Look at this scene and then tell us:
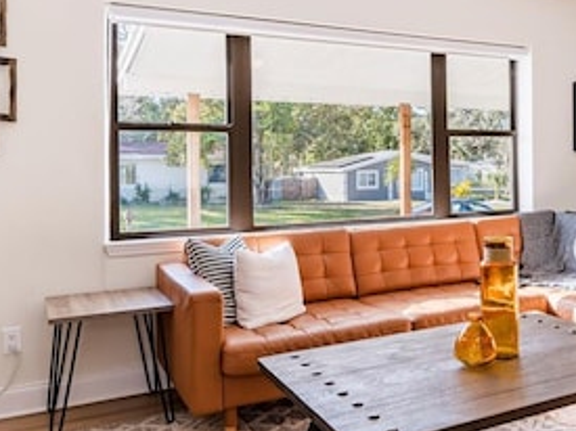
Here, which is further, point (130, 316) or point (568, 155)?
point (568, 155)

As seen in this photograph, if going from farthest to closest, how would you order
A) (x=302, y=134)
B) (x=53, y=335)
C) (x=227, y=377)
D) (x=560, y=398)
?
(x=302, y=134) > (x=53, y=335) > (x=227, y=377) > (x=560, y=398)

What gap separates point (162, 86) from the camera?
3.69m

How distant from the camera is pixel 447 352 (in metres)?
2.35

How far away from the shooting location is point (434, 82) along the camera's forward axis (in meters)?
4.30

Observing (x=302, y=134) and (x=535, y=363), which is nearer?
(x=535, y=363)

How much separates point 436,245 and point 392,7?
1.52m

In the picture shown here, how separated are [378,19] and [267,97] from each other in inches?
33.3

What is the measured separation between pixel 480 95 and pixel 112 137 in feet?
8.00

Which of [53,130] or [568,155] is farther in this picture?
[568,155]

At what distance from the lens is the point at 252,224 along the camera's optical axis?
12.8 ft

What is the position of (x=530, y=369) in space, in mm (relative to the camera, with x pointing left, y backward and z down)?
(-812, -2118, 516)

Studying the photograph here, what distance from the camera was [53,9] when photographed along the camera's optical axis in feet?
11.0

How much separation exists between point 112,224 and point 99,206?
18 cm

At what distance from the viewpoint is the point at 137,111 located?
12.0ft

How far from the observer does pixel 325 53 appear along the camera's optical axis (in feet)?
13.1

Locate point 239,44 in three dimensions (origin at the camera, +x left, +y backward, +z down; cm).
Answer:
(25, -377, -97)

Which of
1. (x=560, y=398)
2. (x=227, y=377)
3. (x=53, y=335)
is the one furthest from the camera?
(x=53, y=335)

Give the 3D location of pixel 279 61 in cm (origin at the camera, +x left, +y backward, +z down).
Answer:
(3, -390, -91)

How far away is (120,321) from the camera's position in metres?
3.57

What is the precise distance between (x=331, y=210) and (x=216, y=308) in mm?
1467

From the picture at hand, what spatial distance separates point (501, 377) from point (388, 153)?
237 cm

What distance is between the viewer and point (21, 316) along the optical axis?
3.42 meters
